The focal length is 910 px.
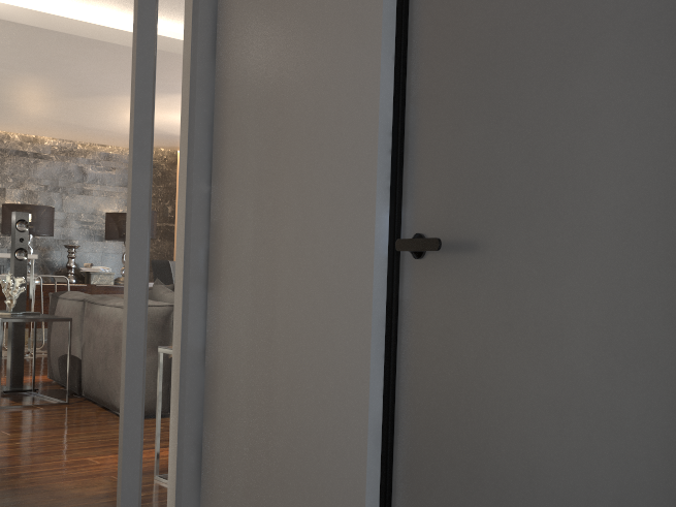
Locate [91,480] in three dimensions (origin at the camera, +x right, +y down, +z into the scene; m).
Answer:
(-1.03, 0.95, 3.85)

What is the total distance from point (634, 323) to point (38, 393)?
5.54 metres

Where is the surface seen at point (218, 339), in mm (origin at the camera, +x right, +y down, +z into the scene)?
(-388, 280, 2980)

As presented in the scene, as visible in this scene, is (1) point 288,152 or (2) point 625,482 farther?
(1) point 288,152

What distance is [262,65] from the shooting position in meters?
2.75

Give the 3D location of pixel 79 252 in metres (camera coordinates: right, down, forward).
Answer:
(-3.34, -0.01, 12.07)

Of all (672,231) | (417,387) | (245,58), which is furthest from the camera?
(245,58)

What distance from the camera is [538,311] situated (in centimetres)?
170

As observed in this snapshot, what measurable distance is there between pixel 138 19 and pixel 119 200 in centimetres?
974

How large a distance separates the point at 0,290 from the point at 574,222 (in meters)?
10.1

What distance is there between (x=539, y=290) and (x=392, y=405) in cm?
57

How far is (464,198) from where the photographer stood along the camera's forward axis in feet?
6.30

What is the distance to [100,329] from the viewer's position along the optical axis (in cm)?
577

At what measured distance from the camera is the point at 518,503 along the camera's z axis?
67.9 inches

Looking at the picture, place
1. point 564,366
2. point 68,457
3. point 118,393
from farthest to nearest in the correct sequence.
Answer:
point 118,393, point 68,457, point 564,366

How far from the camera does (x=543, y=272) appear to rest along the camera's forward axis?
1.69 m

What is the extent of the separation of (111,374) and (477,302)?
4038 mm

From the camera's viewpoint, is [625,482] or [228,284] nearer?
[625,482]

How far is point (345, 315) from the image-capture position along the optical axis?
224 cm

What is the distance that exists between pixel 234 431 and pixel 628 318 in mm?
1613

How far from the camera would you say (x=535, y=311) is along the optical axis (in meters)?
1.71

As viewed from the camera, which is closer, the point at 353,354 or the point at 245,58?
the point at 353,354

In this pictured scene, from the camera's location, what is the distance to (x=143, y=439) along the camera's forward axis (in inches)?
117
